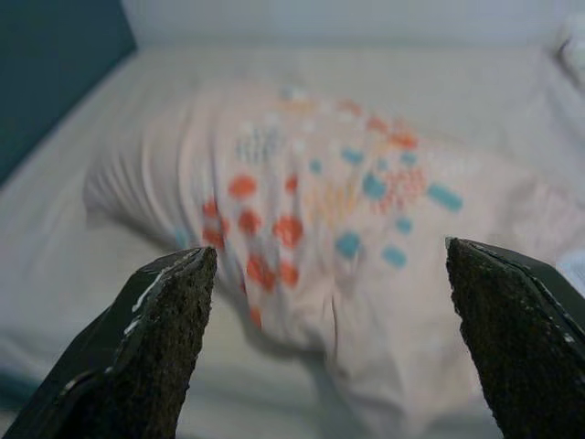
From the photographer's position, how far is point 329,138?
0.446 metres

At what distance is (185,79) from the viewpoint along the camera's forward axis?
3.090 feet

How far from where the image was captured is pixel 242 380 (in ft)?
1.466

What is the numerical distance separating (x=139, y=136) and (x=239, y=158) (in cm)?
17.6

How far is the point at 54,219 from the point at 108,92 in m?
0.437

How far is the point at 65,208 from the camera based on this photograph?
0.648m

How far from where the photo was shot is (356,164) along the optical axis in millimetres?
413

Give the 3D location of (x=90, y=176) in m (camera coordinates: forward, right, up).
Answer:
(0.577, -0.315, 0.073)

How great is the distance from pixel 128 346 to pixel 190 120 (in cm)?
49.1

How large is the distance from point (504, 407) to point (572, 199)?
478 millimetres

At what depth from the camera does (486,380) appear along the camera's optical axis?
0.085 meters

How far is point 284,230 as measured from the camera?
38.9cm

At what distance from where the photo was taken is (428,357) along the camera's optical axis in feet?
1.071

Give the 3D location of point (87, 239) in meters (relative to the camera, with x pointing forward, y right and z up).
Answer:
(0.592, -0.327, -0.023)

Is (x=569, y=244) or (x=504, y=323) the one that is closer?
(x=504, y=323)

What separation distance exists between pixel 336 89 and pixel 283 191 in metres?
0.535

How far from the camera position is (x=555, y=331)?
0.205 ft

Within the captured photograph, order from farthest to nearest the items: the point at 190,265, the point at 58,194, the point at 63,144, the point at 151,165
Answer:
the point at 63,144 → the point at 58,194 → the point at 151,165 → the point at 190,265

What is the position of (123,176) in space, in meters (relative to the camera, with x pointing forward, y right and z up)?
(0.525, -0.238, 0.066)

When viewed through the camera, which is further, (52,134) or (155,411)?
(52,134)

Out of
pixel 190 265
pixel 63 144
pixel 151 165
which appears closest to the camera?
pixel 190 265

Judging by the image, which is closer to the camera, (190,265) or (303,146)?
(190,265)

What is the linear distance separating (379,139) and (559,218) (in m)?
0.222
